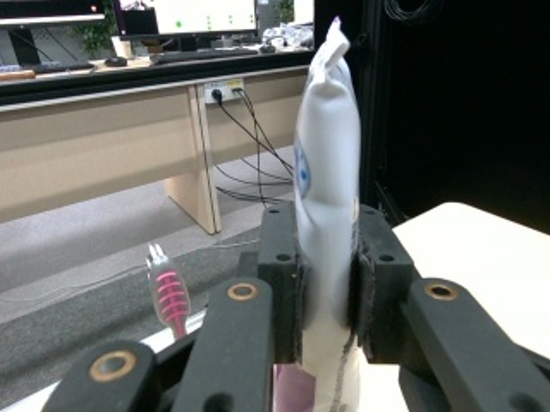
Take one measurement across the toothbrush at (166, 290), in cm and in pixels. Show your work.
True size ~ 1.2 cm
Edges: (151, 295), (184, 286)
Size in the image = sqrt((184 - 151)**2 + (295 - 286)**2) = 34 px
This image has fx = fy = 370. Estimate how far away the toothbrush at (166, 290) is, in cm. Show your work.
Depth = focal length * true size / size in the image = 370 * 1.2 / 34 = 13.1 cm
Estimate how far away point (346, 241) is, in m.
0.081
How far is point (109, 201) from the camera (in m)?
2.098
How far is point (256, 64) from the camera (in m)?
1.023
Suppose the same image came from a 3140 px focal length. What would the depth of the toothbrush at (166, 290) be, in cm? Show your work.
Depth = focal length * true size / size in the image = 3140 * 1.2 / 34 = 110.8 cm
